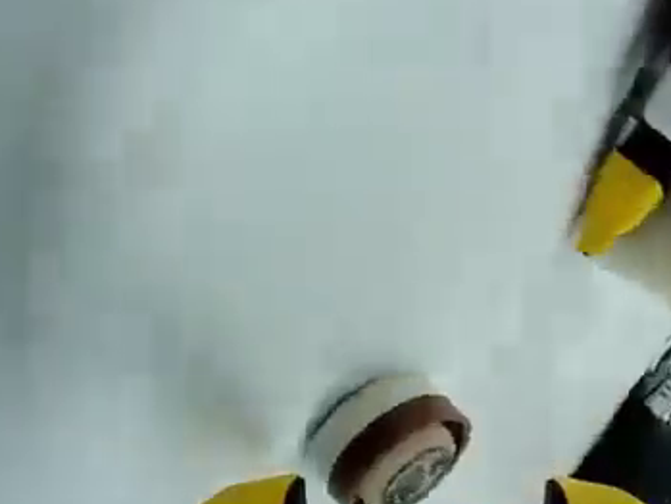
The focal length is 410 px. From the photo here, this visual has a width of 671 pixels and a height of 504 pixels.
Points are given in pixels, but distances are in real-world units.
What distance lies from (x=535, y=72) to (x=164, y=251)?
124 millimetres

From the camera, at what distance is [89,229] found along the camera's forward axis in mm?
78

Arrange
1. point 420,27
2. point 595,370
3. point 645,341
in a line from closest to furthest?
point 420,27, point 595,370, point 645,341

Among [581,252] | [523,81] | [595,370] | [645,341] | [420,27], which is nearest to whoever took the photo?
[420,27]

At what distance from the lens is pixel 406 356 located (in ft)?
0.492

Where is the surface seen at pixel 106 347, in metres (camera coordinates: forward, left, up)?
(0.091, 0.060, -0.022)

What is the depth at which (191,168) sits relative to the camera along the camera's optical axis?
0.084 metres

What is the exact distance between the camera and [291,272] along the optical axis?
0.109 metres

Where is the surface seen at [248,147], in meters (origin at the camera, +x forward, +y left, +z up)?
(0.088, 0.020, 0.024)

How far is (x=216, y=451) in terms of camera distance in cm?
12.2

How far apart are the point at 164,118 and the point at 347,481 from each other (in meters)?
0.131

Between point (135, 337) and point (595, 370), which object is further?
point (595, 370)

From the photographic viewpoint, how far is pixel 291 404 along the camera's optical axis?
13.1cm

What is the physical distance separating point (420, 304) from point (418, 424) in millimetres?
43

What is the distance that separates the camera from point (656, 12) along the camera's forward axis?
12.9 cm

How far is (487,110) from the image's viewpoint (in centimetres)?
11.4

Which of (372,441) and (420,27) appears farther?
(372,441)

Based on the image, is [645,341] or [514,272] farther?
[645,341]

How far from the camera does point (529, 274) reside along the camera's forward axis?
16.9 cm

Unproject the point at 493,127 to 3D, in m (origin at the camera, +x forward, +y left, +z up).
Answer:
(0.119, -0.049, 0.041)

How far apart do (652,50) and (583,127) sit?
3.03 inches

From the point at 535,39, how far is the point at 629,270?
12.7cm

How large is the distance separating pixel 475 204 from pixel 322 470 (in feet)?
0.382
